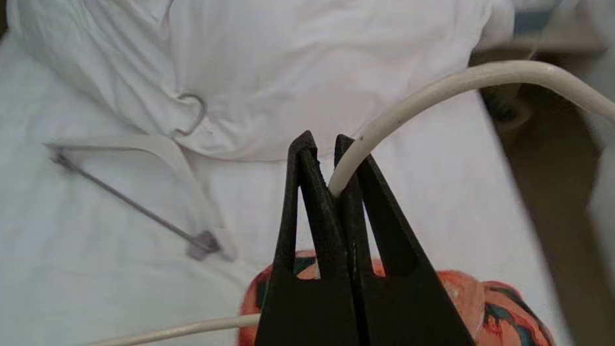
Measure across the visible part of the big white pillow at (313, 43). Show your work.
Real size ≈ 100.3 cm
Opposite edges: (23, 43), (478, 43)
Size in pixels = 478 - 23 = 455 px
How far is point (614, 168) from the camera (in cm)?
100.5
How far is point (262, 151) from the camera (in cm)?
81.1
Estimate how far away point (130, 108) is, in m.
0.84
